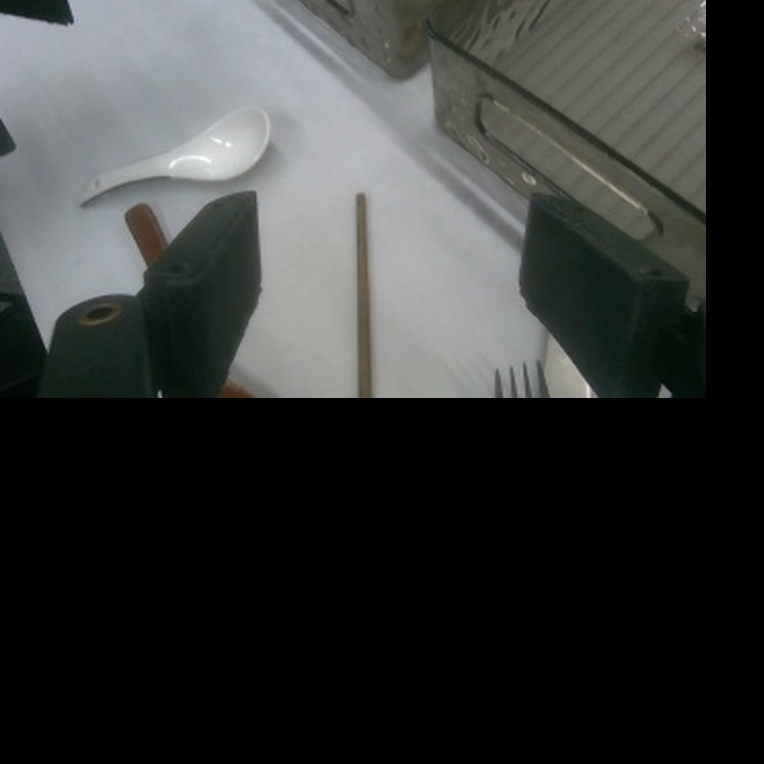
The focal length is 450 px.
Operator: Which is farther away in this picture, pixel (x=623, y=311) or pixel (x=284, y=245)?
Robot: Pixel (x=284, y=245)
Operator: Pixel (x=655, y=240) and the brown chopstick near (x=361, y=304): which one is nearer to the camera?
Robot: Pixel (x=655, y=240)
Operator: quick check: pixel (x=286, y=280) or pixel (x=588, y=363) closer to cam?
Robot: Pixel (x=588, y=363)
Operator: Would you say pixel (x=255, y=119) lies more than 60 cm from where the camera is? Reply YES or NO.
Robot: NO
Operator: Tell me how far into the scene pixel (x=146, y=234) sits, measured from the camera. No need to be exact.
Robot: 25 cm
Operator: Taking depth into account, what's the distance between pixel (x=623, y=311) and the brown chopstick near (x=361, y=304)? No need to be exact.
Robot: 16 cm
